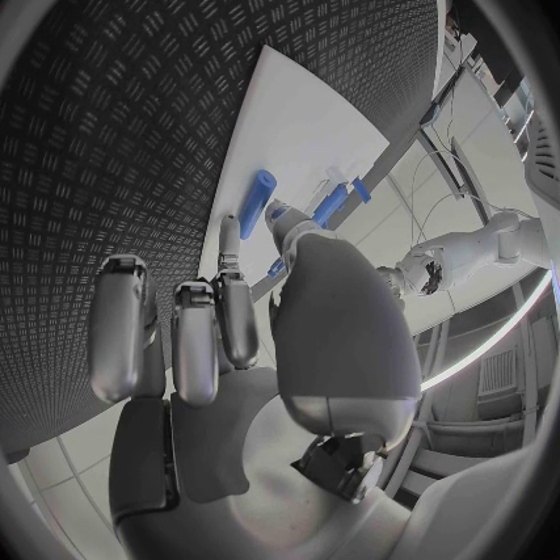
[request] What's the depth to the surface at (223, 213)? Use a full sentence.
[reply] The distance between the camera and the surface at (223, 213) comes out to 4.5 in.
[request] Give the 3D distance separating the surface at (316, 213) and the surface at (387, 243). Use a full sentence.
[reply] The distance separating the surface at (316, 213) and the surface at (387, 243) is roughly 57.8 in.
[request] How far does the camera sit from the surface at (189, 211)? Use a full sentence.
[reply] In camera coordinates, the surface at (189, 211) has a depth of 3.7 in.
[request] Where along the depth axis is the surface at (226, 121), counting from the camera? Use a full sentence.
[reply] Relative to the camera, the surface at (226, 121) sits at a depth of 2.6 in.
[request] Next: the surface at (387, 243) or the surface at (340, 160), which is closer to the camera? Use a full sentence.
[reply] When the surface at (387, 243) and the surface at (340, 160) are compared by distance to the camera, the closer is the surface at (340, 160).
